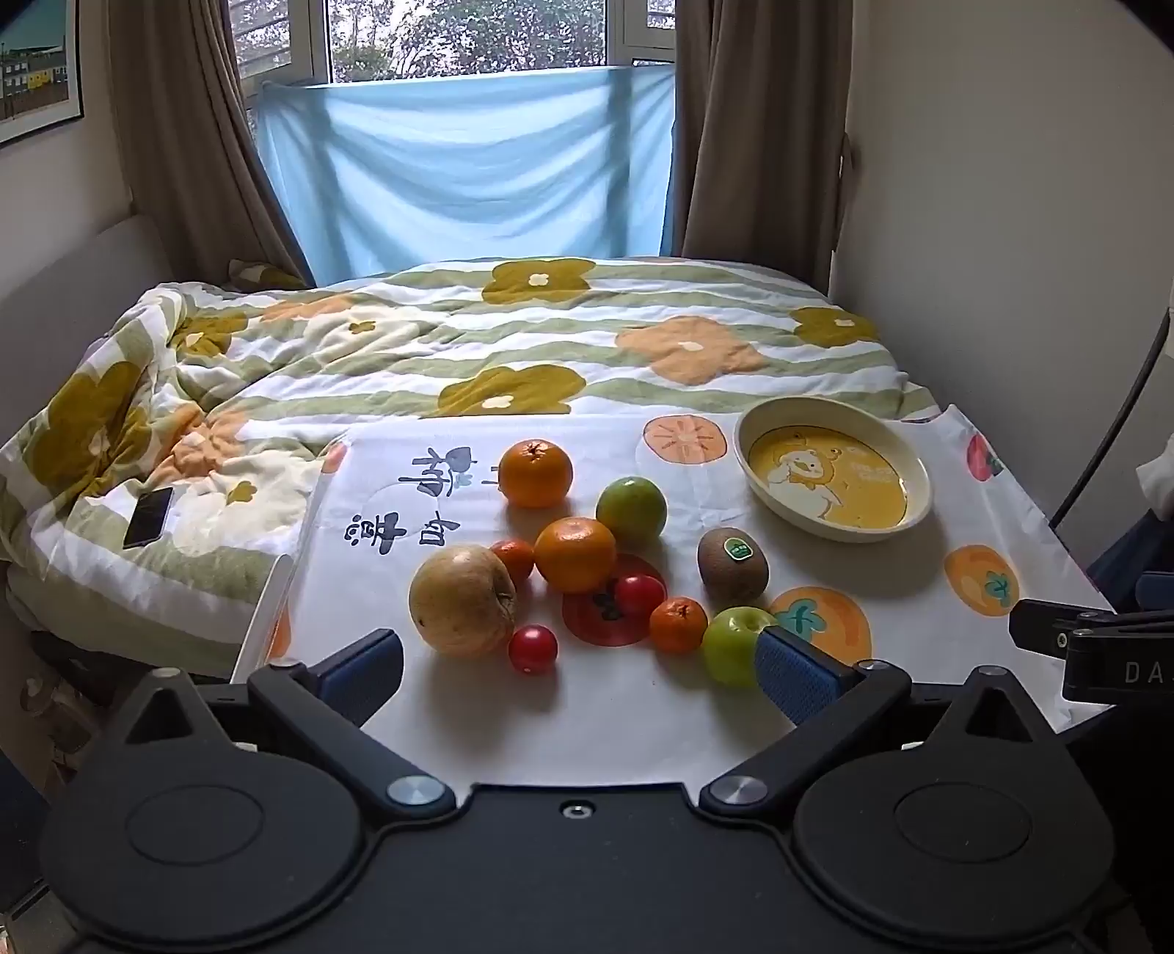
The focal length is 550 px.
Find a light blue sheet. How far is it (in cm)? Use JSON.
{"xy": [397, 173], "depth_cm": 140.3}
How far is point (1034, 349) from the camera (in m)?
0.752
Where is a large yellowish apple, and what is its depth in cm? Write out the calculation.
Location: (462, 597)
Endpoints: (461, 545), (461, 656)
Size in the image = 656 - 545 = 111 px
Actual size ≈ 6.9 cm
Depth = focal length · actual size / size in the image = 550 · 6.9 / 111 = 34.2 cm
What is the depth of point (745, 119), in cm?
121.0
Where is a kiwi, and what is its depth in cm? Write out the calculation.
Location: (731, 564)
Endpoints: (701, 575), (764, 554)
Size in the image = √((764 - 701)² + (575 - 554)²) = 66 px
Actual size ≈ 4.8 cm
Depth = focal length · actual size / size in the image = 550 · 4.8 / 66 = 40.0 cm
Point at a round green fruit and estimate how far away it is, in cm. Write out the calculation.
Location: (633, 508)
Endpoints: (608, 485), (659, 534)
Size in the image = √((659 - 608)² + (534 - 485)²) = 71 px
Actual size ≈ 5.3 cm
Depth = focal length · actual size / size in the image = 550 · 5.3 / 71 = 41.1 cm
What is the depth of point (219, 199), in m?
1.253
